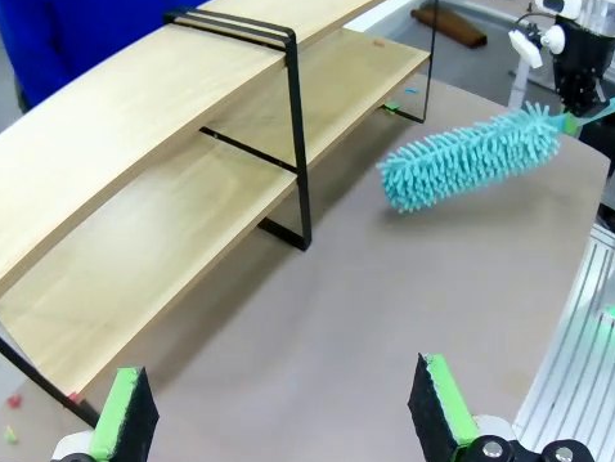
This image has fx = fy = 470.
100 cm: is the shelves at <167, 108> farther than that from the camera? Answer yes or no. no
the camera and the point at <596, 345> more than 60 cm apart? Answer yes or no. yes
What's the distance to the point at <183, 366> from the camera position? The camera is separated from the point at <183, 366> by 61.3 cm.
